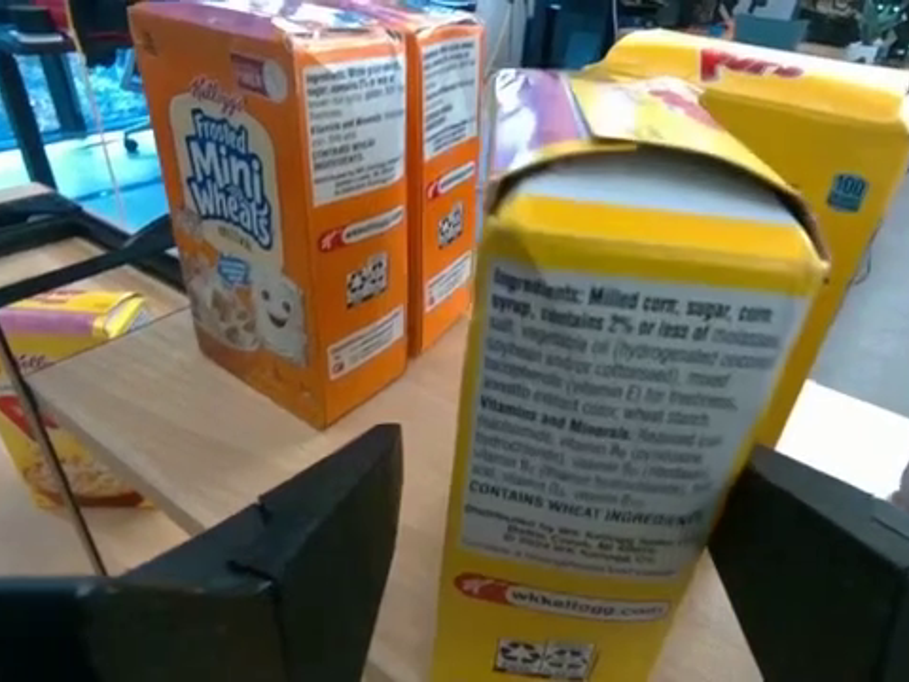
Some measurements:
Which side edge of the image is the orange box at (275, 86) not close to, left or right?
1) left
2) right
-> 2
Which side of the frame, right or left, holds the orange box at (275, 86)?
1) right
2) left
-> 2
